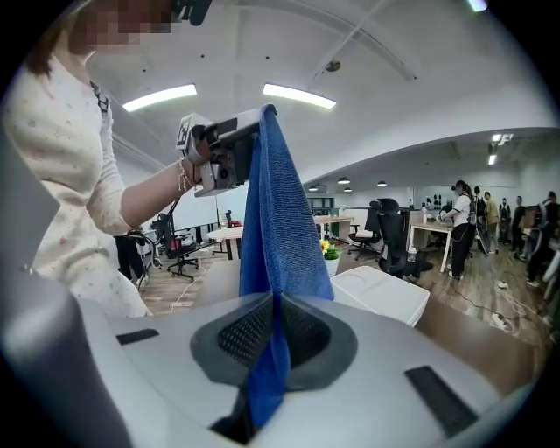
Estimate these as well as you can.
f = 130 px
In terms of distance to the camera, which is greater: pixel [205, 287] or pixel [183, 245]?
Pixel [183, 245]
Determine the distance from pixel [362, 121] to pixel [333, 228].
2827 mm
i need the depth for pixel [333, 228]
3620 mm
